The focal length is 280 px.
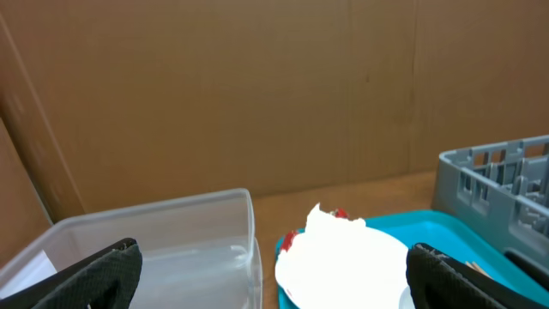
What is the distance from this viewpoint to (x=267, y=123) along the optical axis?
0.603 meters

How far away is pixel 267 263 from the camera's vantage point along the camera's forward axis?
0.443 m

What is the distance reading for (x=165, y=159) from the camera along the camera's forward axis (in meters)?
0.622

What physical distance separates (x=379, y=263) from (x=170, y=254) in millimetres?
346

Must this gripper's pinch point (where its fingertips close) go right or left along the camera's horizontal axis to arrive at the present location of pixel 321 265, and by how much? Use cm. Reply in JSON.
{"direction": "right", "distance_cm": 6.3}

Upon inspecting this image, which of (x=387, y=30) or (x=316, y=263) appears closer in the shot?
(x=316, y=263)

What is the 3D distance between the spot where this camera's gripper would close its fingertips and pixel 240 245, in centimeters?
41.8

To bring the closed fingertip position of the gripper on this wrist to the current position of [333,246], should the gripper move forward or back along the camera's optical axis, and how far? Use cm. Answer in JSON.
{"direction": "forward", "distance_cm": 30.7}

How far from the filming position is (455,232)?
0.439 m

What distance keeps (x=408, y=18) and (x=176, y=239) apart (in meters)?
0.609

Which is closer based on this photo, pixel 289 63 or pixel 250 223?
pixel 250 223

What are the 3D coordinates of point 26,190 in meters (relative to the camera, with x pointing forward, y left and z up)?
(0.642, 0.580, -0.081)

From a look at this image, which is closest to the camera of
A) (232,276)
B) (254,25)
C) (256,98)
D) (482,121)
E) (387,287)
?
(232,276)

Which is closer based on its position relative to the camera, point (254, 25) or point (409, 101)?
point (254, 25)

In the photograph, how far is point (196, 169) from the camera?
633mm

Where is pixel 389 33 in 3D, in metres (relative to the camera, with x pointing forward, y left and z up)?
(0.555, -0.229, 0.244)

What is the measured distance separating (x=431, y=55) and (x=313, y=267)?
0.493m

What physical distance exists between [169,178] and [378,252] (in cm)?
46.6

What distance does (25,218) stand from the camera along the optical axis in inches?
24.74

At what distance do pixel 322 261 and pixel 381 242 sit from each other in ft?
0.341

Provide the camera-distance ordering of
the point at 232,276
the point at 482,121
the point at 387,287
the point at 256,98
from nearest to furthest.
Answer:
the point at 232,276
the point at 387,287
the point at 256,98
the point at 482,121

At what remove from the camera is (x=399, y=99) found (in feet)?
1.973

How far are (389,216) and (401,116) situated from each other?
24.6 centimetres

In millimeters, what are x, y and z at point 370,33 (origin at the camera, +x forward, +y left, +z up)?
(553, -189, 242)

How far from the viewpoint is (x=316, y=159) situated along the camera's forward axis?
2.088 feet

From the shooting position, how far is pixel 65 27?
522mm

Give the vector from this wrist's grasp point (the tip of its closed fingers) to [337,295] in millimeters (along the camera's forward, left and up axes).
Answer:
(250, -78, -141)
